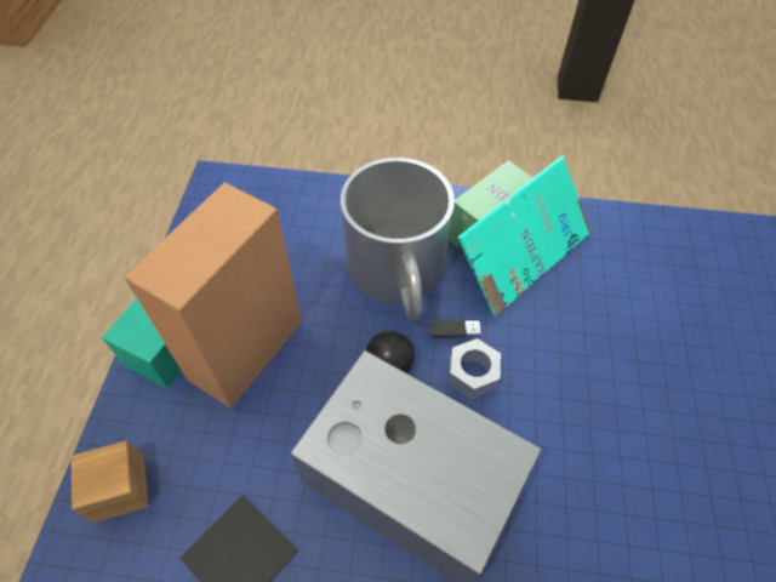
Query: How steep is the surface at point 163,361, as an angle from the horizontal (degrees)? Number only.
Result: 90
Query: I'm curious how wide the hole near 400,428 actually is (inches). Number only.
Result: 0.8
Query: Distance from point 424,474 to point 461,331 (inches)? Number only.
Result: 6.0
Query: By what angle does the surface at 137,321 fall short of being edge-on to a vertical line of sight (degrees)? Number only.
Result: 90
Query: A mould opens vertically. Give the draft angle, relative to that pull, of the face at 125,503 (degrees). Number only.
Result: 0
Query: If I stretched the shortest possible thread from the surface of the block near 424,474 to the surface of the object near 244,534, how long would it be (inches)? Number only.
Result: 1.4
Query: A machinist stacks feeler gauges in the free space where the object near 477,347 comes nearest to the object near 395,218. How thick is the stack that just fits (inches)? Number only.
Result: 1.4
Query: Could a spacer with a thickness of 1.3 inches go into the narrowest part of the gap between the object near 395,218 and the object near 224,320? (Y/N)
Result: Y
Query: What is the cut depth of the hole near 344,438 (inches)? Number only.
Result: 0.2
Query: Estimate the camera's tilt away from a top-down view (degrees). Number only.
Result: 34
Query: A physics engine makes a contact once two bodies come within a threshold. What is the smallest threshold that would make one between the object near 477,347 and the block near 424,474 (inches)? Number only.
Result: 1.4
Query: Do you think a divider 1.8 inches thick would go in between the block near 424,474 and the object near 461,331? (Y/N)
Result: Y
